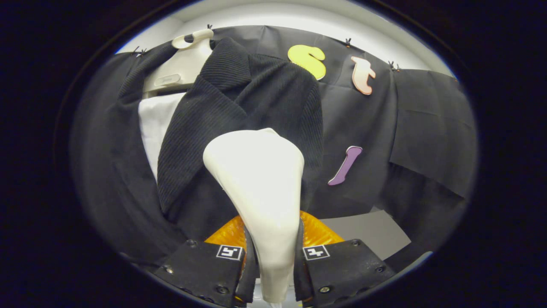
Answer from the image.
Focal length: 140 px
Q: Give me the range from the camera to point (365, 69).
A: 0.475 meters
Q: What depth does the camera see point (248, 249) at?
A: 0.069 meters
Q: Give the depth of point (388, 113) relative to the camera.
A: 0.571 meters
